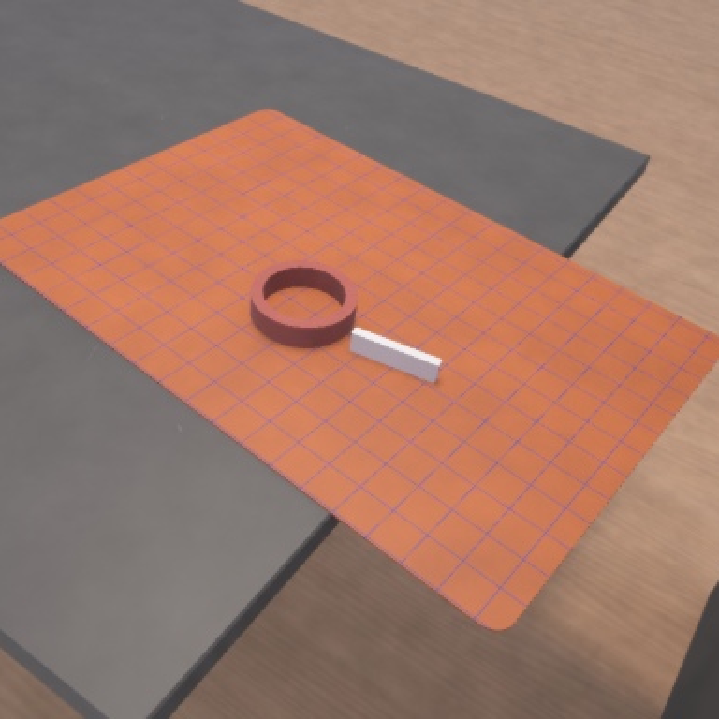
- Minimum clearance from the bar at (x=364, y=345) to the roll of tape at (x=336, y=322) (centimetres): 1.3 centimeters
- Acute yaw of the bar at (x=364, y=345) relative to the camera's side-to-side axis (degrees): 24 deg
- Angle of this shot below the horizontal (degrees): 43 deg
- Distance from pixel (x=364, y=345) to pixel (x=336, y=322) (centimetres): 3.2 centimeters
